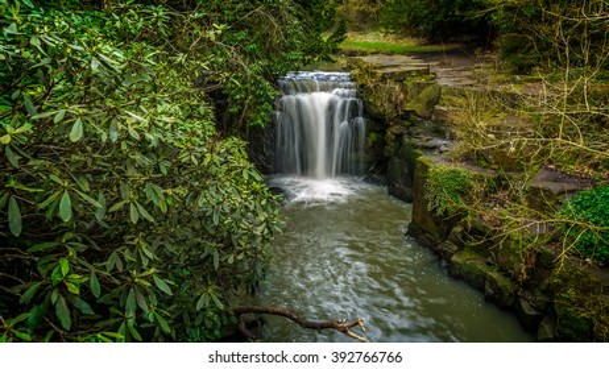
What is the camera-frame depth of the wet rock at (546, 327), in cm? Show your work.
Edges: (546, 315), (546, 342)
Actual size across the view: about 32.3 cm
Size in pixels = 342 - 315 = 27 px
Focal length: about 440 px
Distance = focal length * actual size / size in pixels = 440 * 32.3 / 27 = 526.4 cm
